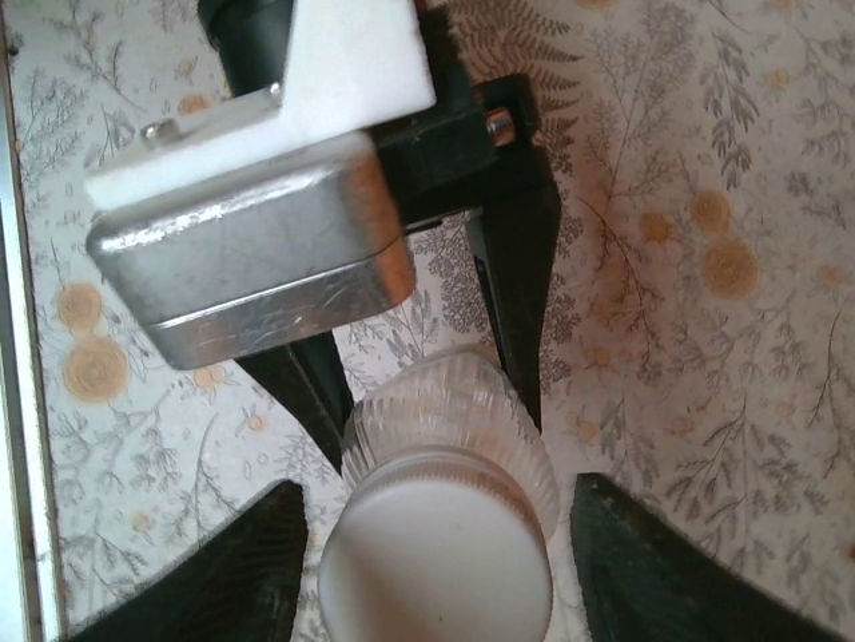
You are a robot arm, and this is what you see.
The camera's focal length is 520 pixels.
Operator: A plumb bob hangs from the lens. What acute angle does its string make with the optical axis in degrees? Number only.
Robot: 6
